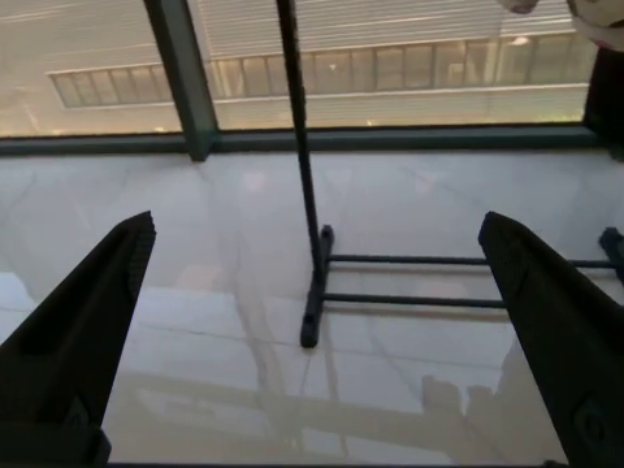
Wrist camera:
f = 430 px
camera range to point (315, 135) - 5 feet.
closest between point (404, 339) and point (9, 129) - Point (404, 339).
point (225, 161) range from camera - 5 feet.
point (225, 139) z distance from camera - 6 feet.
distance camera to point (521, 388) - 3 feet.
